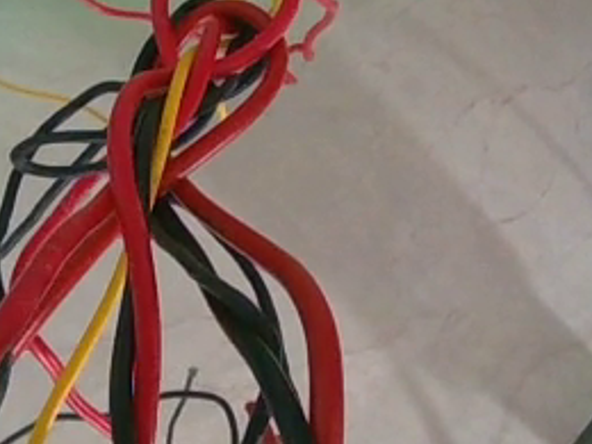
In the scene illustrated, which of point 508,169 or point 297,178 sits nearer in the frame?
point 297,178

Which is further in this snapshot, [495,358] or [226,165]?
[495,358]

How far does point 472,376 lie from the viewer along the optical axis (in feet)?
1.464

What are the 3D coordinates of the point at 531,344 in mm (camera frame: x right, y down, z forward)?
(126, 65, 476)

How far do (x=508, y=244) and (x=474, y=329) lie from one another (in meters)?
0.058

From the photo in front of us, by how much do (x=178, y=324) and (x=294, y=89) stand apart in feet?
0.435

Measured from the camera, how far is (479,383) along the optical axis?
0.448 metres

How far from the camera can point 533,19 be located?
55.6cm

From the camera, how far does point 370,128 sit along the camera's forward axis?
0.452 metres

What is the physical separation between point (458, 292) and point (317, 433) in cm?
37.9

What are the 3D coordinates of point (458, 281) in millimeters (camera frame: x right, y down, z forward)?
(84, 30, 458)

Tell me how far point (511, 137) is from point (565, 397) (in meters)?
0.148

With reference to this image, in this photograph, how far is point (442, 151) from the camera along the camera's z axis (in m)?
0.477

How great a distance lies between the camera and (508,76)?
1.726 feet

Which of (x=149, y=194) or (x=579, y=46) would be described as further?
(x=579, y=46)

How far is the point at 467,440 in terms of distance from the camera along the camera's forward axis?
1.424 ft

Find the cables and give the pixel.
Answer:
(167, 130)

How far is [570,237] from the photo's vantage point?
0.519 meters
